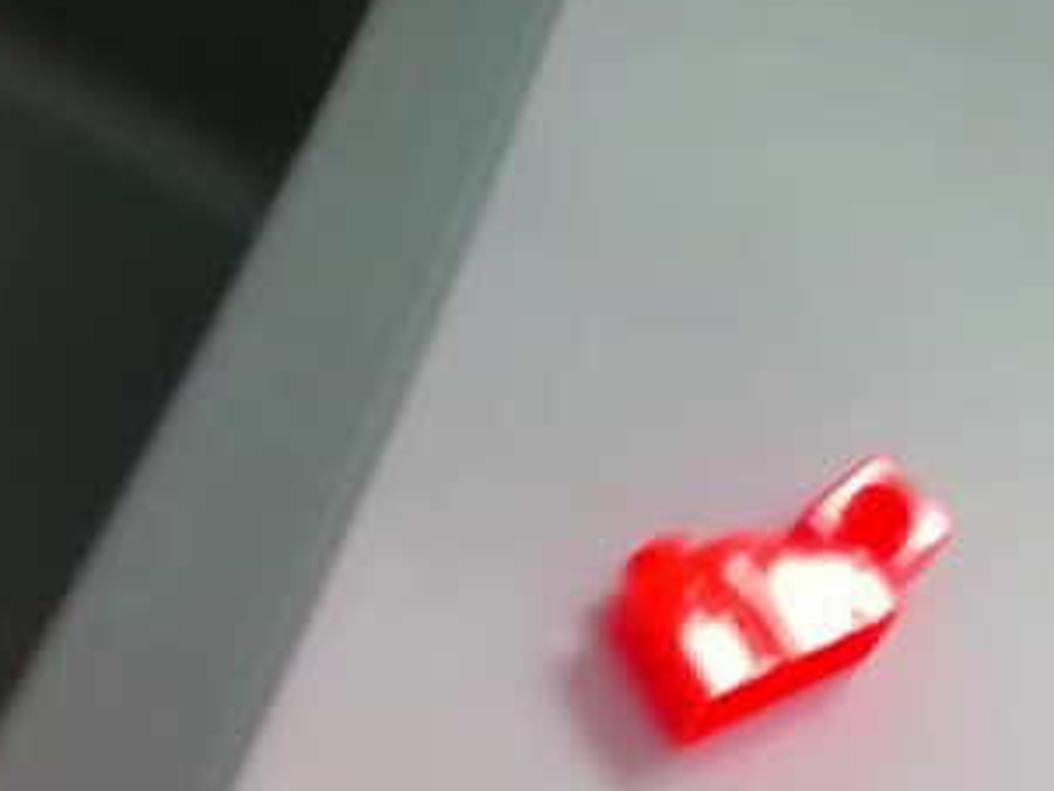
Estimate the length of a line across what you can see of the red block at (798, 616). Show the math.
Physical span: about 2.0 cm
Edge pixels: (760, 534), (827, 676)
Span in pixels = sqrt((827 - 760)^2 + (676 - 534)^2) = 157 px
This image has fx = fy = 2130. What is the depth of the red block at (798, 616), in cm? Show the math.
Depth = focal length * physical span / span in pixels = 2130 * 2.0 / 157 = 27.1 cm
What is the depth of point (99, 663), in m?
0.10
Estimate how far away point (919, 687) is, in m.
0.29
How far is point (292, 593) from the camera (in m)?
0.11
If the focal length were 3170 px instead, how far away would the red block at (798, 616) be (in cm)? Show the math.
Depth = focal length * physical span / span in pixels = 3170 * 2.0 / 157 = 40.4 cm
